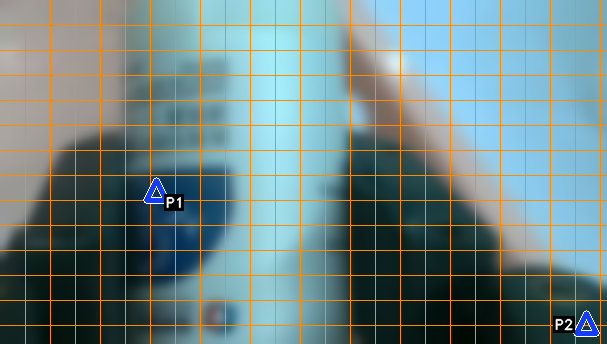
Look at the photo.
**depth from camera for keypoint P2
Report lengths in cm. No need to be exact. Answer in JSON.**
{"value_cm": 8}

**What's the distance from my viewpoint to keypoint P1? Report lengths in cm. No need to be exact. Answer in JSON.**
{"value_cm": 9}

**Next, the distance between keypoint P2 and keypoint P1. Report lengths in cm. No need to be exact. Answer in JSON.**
{"value_cm": 6}

